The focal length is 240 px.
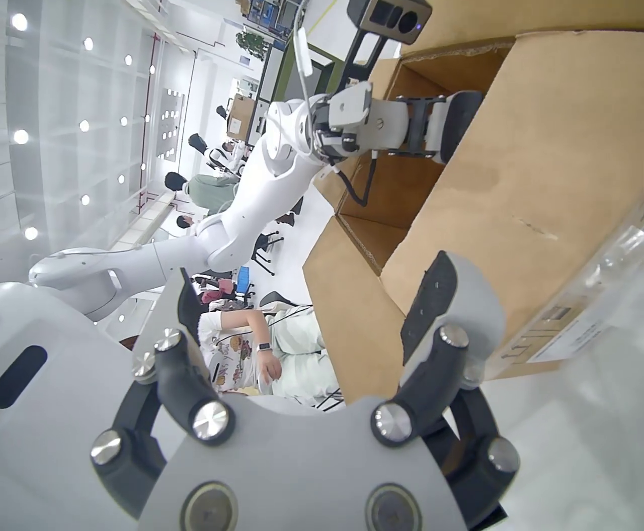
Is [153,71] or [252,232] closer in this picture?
[252,232]

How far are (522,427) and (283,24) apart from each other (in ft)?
23.447

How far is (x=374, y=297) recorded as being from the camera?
0.273 metres

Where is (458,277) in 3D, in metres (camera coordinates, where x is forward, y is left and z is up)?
(0.081, -0.051, -0.007)

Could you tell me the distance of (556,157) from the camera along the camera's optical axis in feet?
0.414

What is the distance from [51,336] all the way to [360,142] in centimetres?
39.1

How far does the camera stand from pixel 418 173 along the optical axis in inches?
15.34

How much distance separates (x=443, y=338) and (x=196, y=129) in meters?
7.256

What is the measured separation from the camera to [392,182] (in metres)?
0.390

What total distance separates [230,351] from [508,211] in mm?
1094

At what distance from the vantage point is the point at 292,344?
3.331 ft

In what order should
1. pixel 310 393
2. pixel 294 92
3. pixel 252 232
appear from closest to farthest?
pixel 252 232, pixel 310 393, pixel 294 92

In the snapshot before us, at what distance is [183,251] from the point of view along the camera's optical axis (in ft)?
1.379

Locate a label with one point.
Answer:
(577, 322)

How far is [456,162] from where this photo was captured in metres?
0.191

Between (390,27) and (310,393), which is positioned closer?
(390,27)

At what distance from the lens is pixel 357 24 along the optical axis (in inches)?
7.39

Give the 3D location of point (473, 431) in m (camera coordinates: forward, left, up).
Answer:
(0.065, -0.048, -0.051)
